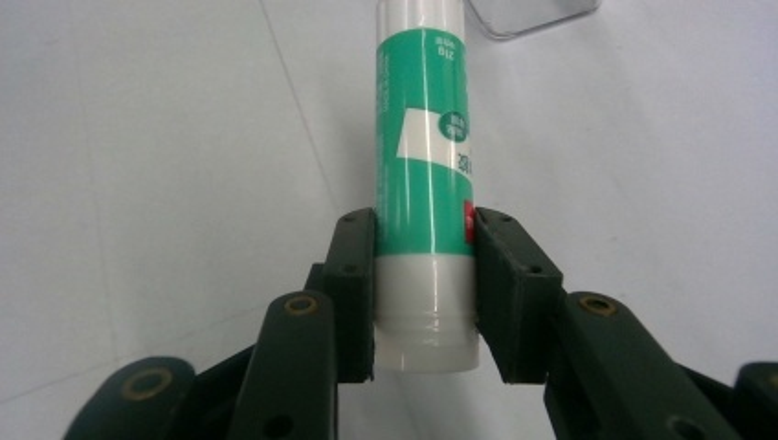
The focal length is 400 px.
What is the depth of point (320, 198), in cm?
16.1
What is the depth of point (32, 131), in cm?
17.6
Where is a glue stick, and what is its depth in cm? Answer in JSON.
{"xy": [424, 261], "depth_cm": 7.9}
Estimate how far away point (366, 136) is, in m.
0.17
